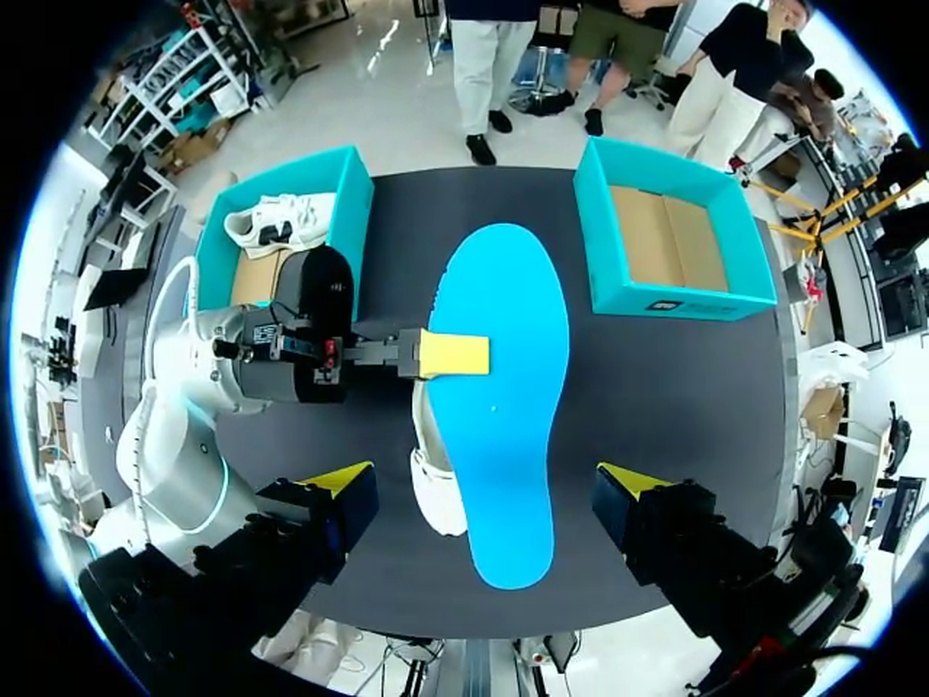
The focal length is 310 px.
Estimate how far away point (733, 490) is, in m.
0.47
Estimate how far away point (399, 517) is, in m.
0.46
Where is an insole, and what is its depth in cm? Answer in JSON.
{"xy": [498, 294], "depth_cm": 17.7}
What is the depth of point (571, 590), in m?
0.45
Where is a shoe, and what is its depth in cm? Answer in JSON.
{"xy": [482, 156], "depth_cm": 133.2}
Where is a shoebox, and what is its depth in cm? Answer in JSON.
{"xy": [672, 238], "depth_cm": 52.7}
